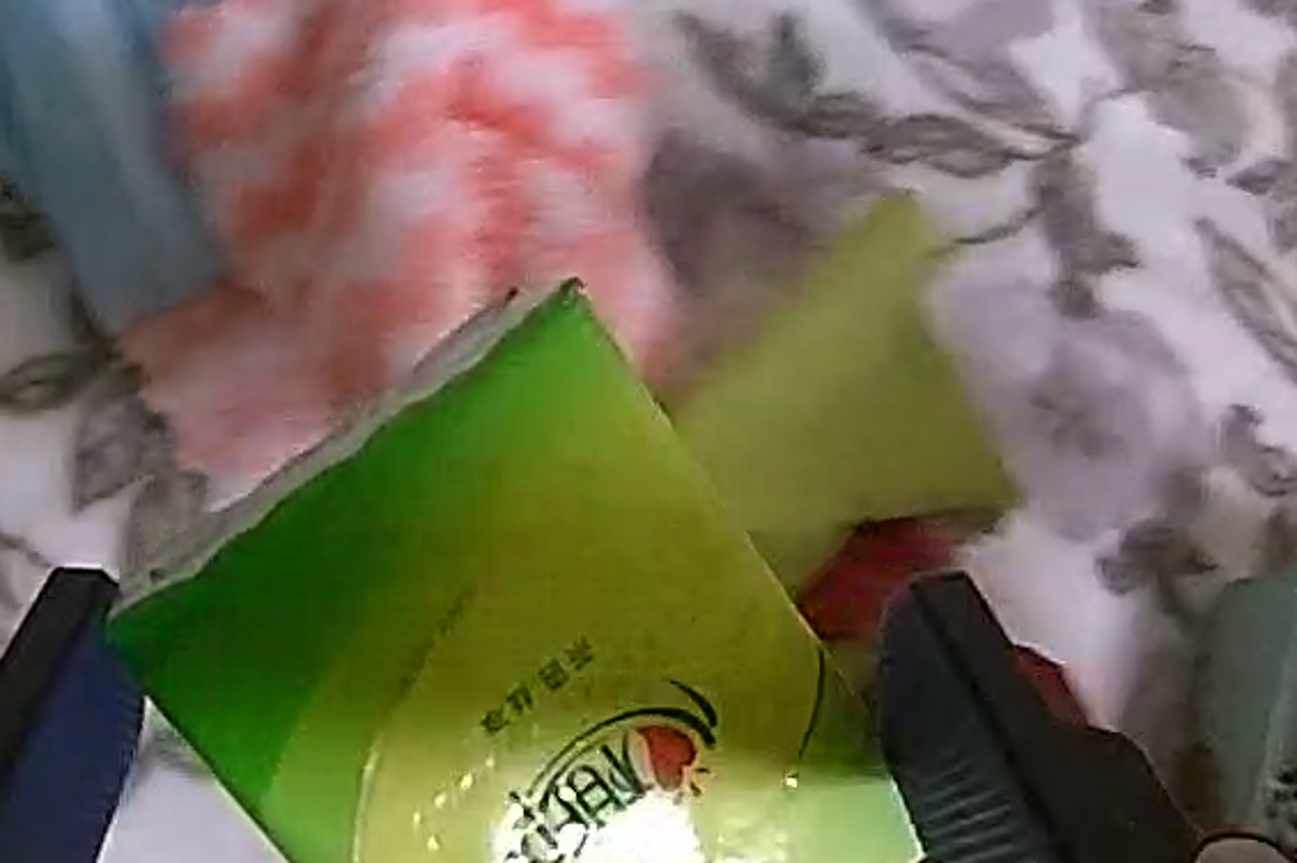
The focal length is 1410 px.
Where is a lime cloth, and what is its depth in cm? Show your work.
Location: (839, 379)
Edge pixels: (781, 293), (935, 524)
Apparent span = √((935 - 781)² + (524 - 293)²) = 278 px
Actual span ≈ 4.3 cm
Depth = focal length × actual span / apparent span = 1410 × 4.3 / 278 = 21.8 cm
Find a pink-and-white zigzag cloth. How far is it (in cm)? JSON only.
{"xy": [414, 104], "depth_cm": 20.2}
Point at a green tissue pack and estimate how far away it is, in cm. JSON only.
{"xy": [540, 724], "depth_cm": 10.5}
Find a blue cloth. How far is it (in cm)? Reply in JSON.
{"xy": [47, 35], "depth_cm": 21.8}
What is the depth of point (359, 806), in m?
0.102
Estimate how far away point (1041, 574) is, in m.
0.271
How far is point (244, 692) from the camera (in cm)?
10.2
